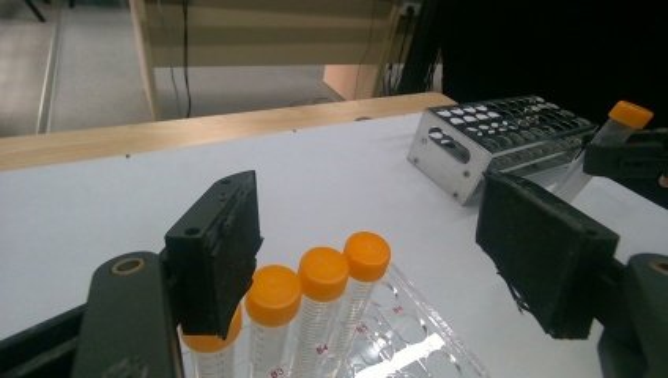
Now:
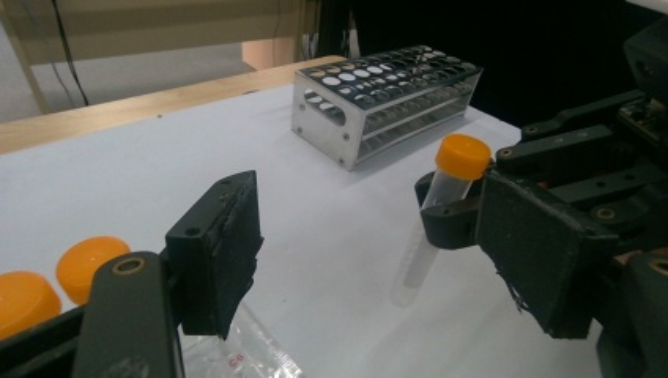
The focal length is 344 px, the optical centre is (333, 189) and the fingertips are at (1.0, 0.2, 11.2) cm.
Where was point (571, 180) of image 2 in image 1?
out of view
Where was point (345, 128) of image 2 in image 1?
[467, 166]
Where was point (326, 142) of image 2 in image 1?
[443, 175]
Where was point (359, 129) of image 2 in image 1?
[482, 170]
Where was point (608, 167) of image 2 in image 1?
out of view
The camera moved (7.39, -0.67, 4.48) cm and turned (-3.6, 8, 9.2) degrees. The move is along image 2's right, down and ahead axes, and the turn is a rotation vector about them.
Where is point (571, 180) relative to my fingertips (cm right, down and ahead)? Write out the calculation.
Match in image 1: out of view, so can't triangulate
Depth by eye ≈ 16.6 cm
Right of the camera = (x - centre x) · depth / focal length = (571 - 333) · 16.6 / 344 = 11.5 cm
Down from the camera = (y - centre y) · depth / focal length = (180 - 189) · 16.6 / 344 = -0.4 cm
From the fingertips = (right, down, depth) - fingertips = (11.5, -0.4, 16.6) - (1.0, 0.2, 11.2) = (10.5, -0.6, 5.4) cm
If I closed now, would that point be between the fingertips? no
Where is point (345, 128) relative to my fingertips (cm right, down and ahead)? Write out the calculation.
Match in image 1: (467, 166)
Lens distortion: small
Without the rotation = (467, 166) rotated by (3.6, -8, -9.2) degrees = (408, 129)
Parallax in x = 408 - 345 = 63 px
Pixels from centre = 408 - 333 = 75 px
Depth = (focal length · move right - pixels from centre · move ahead) / parallax = (344 · 7.39 - 75 · 4.48) / 63 = (2542.16 - 336) / 63 = 2206.16 / 63 = 35.0 cm
Right of the camera = (x - centre x) · depth / focal length = (345 - 333) · 35.0 / 344 = 1.2 cm
Down from the camera = (y - centre y) · depth / focal length = (128 - 189) · 35.0 / 344 = -6.2 cm
From the fingertips = (right, down, depth) - fingertips = (1.2, -6.2, 35.0) - (1.0, 0.2, 11.2) = (0.2, -6.4, 23.8) cm
If I closed now, would that point be between the fingertips? no
